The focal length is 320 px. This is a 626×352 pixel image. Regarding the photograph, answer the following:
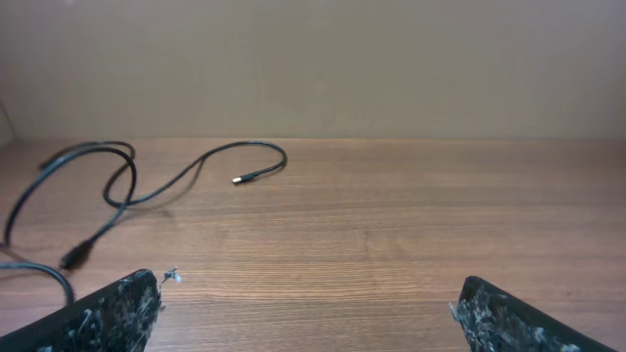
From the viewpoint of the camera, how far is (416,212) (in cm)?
41.8

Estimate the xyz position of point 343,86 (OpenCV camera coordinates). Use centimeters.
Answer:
(5.5, -16.4, 57.8)

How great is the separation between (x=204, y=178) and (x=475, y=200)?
396mm

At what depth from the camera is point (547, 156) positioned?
570 millimetres

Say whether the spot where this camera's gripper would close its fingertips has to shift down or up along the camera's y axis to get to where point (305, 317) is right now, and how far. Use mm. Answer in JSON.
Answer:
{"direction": "down", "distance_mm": 91}

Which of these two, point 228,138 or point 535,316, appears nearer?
point 535,316

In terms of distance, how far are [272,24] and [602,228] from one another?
550 millimetres

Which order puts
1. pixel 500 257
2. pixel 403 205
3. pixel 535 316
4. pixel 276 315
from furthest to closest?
pixel 403 205 > pixel 500 257 > pixel 276 315 > pixel 535 316

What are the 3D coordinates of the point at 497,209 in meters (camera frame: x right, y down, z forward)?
(0.248, 0.045, 0.426)

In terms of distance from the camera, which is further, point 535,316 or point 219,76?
point 219,76

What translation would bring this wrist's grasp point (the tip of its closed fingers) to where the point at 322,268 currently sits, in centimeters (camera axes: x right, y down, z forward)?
(1.0, 6.1, 23.4)

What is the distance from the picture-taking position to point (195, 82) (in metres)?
0.567

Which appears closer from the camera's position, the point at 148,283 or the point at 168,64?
the point at 148,283

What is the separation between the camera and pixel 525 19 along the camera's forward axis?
1.729ft

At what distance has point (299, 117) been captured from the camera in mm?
607

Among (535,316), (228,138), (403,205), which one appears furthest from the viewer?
(228,138)

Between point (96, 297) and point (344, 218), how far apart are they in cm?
34.6

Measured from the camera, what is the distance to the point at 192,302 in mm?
290

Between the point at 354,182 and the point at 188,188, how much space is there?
9.57 inches

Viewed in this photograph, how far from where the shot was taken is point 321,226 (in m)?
0.390

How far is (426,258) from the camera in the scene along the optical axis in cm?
34.5

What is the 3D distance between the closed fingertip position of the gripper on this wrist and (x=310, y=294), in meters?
0.220

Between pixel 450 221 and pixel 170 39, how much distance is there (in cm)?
51.9

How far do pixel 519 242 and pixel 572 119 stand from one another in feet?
1.369

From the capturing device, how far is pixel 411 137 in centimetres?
63.3

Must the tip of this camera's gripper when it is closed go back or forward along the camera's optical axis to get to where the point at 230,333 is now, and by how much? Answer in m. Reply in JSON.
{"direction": "forward", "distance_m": 0.169}

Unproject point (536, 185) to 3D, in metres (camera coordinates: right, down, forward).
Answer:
(0.343, 0.013, 0.484)
